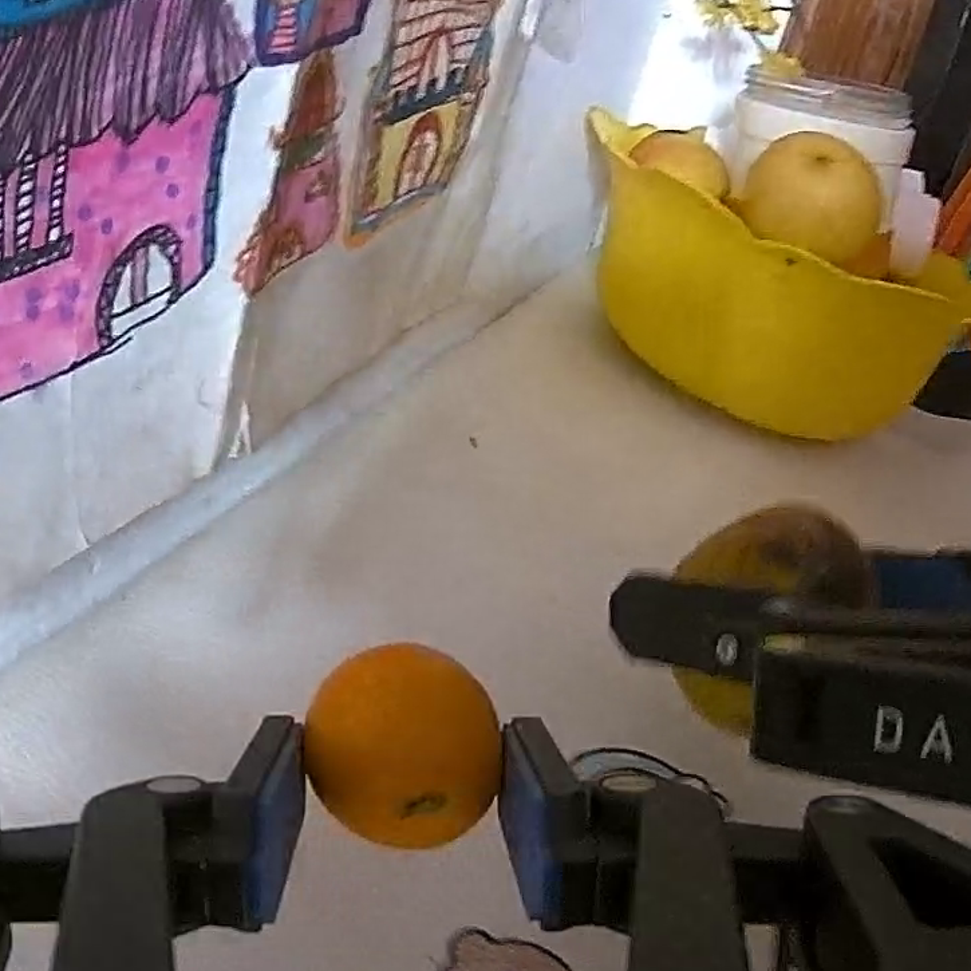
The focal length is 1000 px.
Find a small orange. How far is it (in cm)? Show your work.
Pixel: (402, 737)
Endpoints: (402, 643), (402, 848)
Span in the image = 848 − 643 = 205 px
Actual span ≈ 3.1 cm
Distance from the camera = focal length × actual span / span in the image = 1000 × 3.1 / 205 = 15.1 cm
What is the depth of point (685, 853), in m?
0.086
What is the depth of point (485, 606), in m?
0.287
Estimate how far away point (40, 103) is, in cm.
14.8
